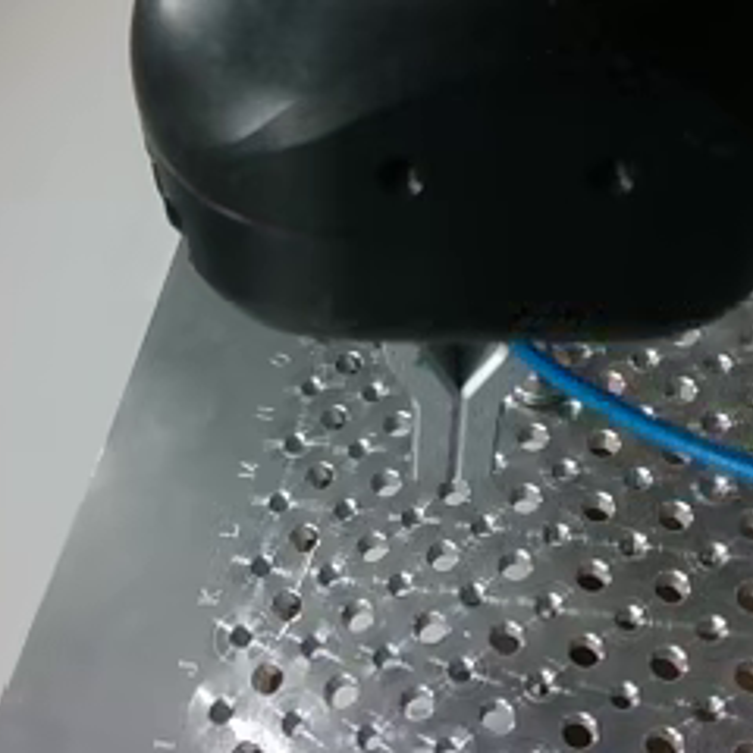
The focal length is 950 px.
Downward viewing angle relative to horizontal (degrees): 56
